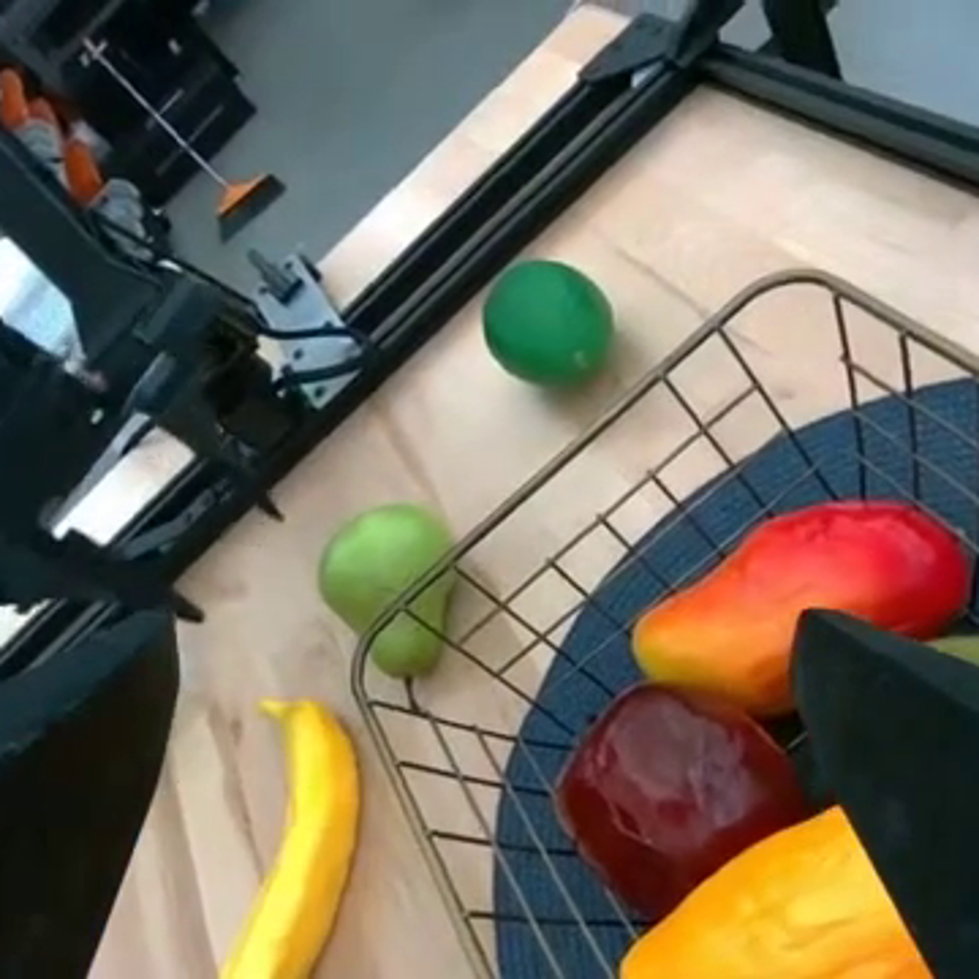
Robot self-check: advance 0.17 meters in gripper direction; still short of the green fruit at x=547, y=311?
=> yep
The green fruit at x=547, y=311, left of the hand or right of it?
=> right
